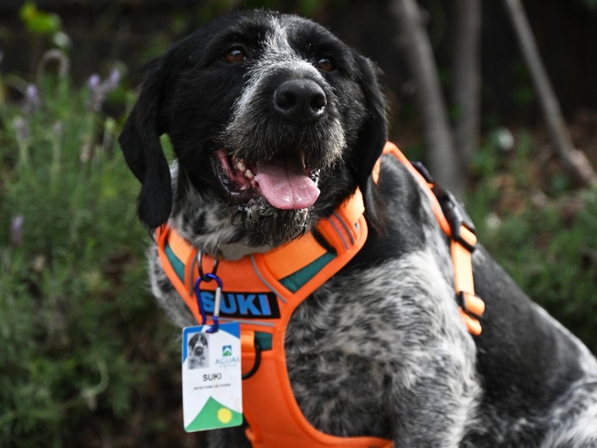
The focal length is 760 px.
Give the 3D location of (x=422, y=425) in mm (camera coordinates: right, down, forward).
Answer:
(376, 611, 2315)

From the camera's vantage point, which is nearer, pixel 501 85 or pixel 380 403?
pixel 380 403

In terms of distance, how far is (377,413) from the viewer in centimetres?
242

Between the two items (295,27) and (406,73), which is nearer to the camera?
(295,27)

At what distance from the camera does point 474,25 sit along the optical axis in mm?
5722

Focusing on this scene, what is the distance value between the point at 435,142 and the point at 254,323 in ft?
11.4

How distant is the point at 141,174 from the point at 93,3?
4.04 metres

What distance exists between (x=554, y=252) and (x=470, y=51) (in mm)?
2308

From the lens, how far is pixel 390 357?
7.47ft

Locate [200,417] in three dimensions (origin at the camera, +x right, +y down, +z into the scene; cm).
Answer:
(-29, 58, 229)

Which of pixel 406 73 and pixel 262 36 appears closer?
pixel 262 36

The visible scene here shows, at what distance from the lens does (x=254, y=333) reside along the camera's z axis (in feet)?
7.50

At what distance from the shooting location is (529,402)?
8.65ft

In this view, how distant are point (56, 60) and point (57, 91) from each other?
689mm

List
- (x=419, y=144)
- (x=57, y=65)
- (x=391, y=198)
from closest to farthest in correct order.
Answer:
(x=391, y=198) < (x=57, y=65) < (x=419, y=144)

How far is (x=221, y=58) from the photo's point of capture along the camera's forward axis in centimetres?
229

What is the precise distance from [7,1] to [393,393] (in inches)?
184

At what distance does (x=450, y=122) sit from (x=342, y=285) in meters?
4.29

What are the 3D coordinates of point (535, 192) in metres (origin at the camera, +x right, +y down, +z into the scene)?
(1.65, -0.22, 5.32)

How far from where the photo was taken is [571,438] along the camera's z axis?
2.57m

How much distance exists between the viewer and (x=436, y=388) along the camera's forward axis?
2315mm

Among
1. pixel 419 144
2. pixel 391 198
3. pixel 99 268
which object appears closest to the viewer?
pixel 391 198

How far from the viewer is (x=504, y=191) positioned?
5410mm
